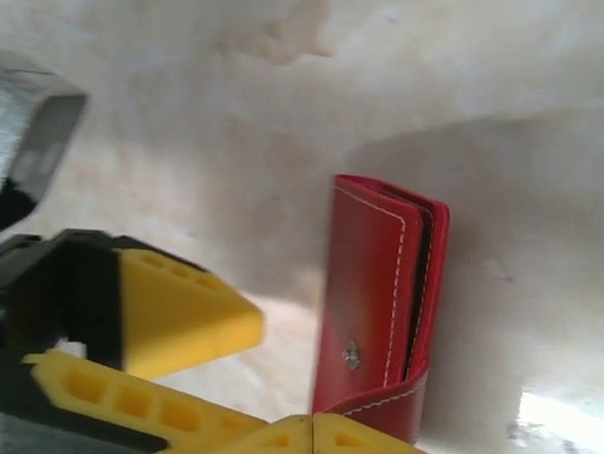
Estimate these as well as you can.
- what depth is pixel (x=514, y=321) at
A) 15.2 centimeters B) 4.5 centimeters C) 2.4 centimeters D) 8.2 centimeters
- A) 15.2 centimeters
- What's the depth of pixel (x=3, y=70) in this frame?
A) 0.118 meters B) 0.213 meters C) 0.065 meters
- A) 0.118 meters
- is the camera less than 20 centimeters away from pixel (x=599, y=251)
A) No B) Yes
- B) Yes
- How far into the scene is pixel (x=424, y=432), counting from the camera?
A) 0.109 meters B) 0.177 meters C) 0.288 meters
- B) 0.177 meters
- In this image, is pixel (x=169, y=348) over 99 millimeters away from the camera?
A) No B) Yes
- B) Yes
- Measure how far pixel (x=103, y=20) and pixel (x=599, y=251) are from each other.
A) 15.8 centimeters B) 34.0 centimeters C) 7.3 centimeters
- B) 34.0 centimeters
